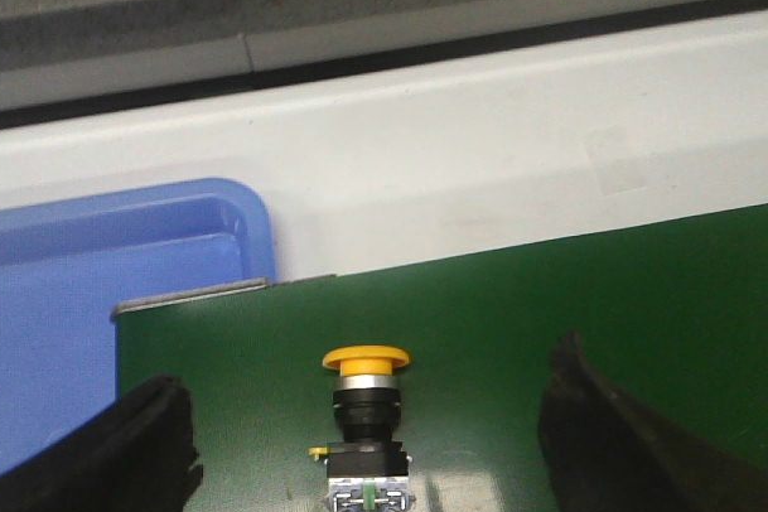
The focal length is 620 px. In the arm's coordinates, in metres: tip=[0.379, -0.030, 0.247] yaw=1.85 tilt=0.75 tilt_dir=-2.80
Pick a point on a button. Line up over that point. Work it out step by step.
Button: pixel (365, 440)
Spot straight below the gripper: (372, 492)
Offset right in the picture ≈ -0.003 m
Offset up in the picture ≈ 0.020 m
Picture right, in the arm's axes = (cos(yaw), sin(yaw)) = (cos(1.85), sin(1.85)) = (-0.276, 0.961)
Picture up, in the arm's axes = (-sin(yaw), cos(yaw)) = (-0.961, -0.276)
Move = offset right × picture right + offset up × picture up = -0.003 × (-0.276, 0.961) + 0.020 × (-0.961, -0.276) = (-0.018, -0.008) m
Goal = tip + move = (0.379, -0.030) + (-0.018, -0.008) = (0.361, -0.038) m
Length of the move = √((-0.018)² + (-0.008)²) = 0.01970 m
Already lined up (within 0.02 m)? 0.01970 < 0.02, so yes
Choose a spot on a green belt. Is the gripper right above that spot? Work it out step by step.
Green belt: pixel (592, 322)
Spot straight below the gripper: (372, 492)
Offset right in the picture ≈ 0.100 m
Offset up in the picture ≈ 0.076 m
Picture right, in the arm's axes = (cos(yaw), sin(yaw)) = (cos(1.85), sin(1.85)) = (-0.276, 0.961)
Picture up, in the arm's axes = (-sin(yaw), cos(yaw)) = (-0.961, -0.276)
Move = offset right × picture right + offset up × picture up = 0.100 × (-0.276, 0.961) + 0.076 × (-0.961, -0.276) = (-0.101, 0.075) m
Goal = tip + move = (0.379, -0.030) + (-0.101, 0.075) = (0.278, 0.045) m
Length of the move = √((-0.101)² + 0.075²) = 0.126 m
Lined up (within 0.02 m)? 0.126 ≥ 0.02, so no
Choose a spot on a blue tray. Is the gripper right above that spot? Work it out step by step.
Blue tray: pixel (101, 336)
Spot straight below the gripper: (372, 492)
Offset right in the picture ≈ -0.157 m
Offset up in the picture ≈ 0.087 m
Picture right, in the arm's axes = (cos(yaw), sin(yaw)) = (cos(1.85), sin(1.85)) = (-0.276, 0.961)
Picture up, in the arm's axes = (-sin(yaw), cos(yaw)) = (-0.961, -0.276)
Move = offset right × picture right + offset up × picture up = -0.157 × (-0.276, 0.961) + 0.087 × (-0.961, -0.276) = (-0.040, -0.175) m
Goal = tip + move = (0.379, -0.030) + (-0.040, -0.175) = (0.339, -0.205) m
Length of the move = √((-0.040)² + (-0.175)²) = 0.180 m
Lined up (within 0.02 m)? 0.180 ≥ 0.02, so no
